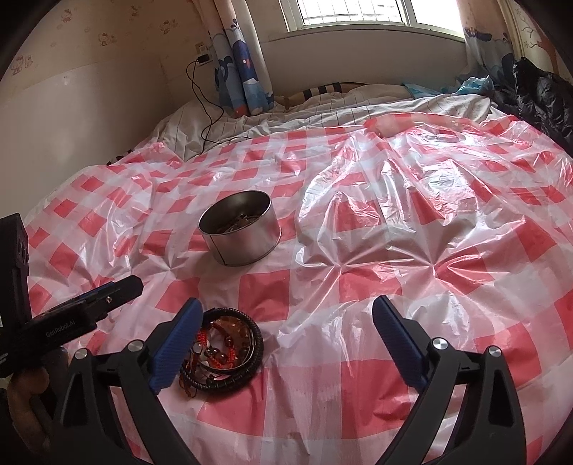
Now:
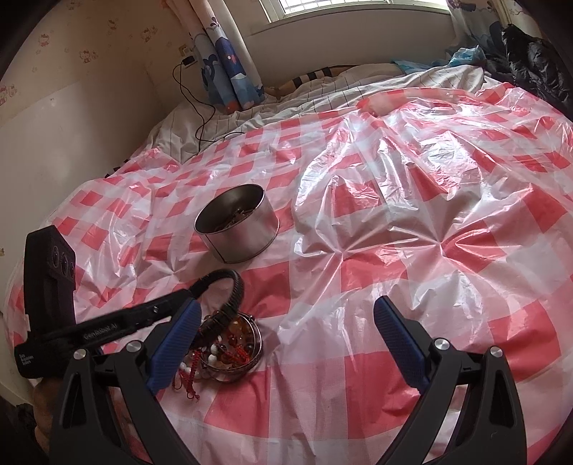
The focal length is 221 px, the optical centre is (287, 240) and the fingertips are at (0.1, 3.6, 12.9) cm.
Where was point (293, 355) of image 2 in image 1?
[291, 358]
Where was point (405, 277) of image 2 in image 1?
[399, 293]
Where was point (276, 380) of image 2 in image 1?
[273, 381]
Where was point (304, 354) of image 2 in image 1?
[302, 358]
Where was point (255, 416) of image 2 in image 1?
[250, 415]
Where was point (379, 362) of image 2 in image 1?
[372, 369]
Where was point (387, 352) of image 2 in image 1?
[380, 359]
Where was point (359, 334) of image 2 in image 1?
[355, 343]
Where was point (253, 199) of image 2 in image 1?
[258, 206]
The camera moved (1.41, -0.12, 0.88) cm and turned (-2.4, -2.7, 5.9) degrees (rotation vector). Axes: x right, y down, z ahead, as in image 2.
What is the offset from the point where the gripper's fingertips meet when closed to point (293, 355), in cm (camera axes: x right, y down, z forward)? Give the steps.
Match in image 1: (291, 358)
Lens distortion: large, but it mostly cancels out here
Corrected for the turn = (291, 358) rotated by (2.4, 2.7, -5.9) degrees = (313, 345)
Disparity in x = 313 - 293 = 20 px
Pixels from centre = 313 - 287 = 26 px
Depth = (focal length * move right - pixels from centre * move ahead) / disparity = (221 * 1.41 - 26 * 0.88) / 20 = (311.61 - 22.88) / 20 = 288.73 / 20 = 14.4 cm
Right of the camera ~ 0.4 cm
Down from the camera ~ 8.3 cm
From the fingertips = (right, down, depth) - fingertips = (0.4, 8.3, 14.4) - (0.1, 3.6, 12.9) = (0.3, 4.7, 1.5) cm
Would the fingertips close on that exact spot? no
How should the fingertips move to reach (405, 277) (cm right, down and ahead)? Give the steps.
Match in image 1: (399, 293)
Lens distortion: too large to triangulate
Depth ~ 15.3 cm
Right of the camera ~ 9.2 cm
Down from the camera ~ 2.9 cm
From the fingertips = (right, down, depth) - fingertips = (9.2, 2.9, 15.3) - (0.1, 3.6, 12.9) = (9.1, -0.7, 2.4) cm
Would the fingertips close on that exact spot? no
